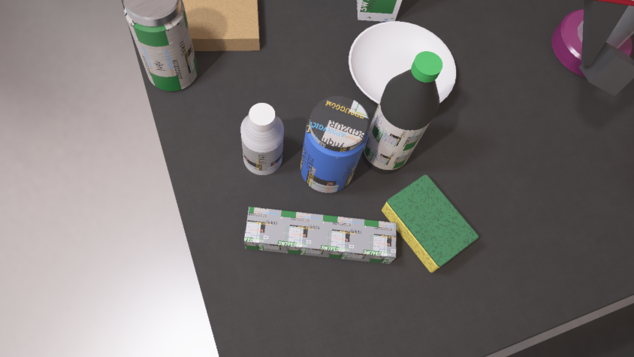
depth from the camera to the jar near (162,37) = 59.0 cm
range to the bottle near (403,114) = 54.1 cm
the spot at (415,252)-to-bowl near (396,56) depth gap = 12.5 cm
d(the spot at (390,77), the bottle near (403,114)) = 21.5 cm
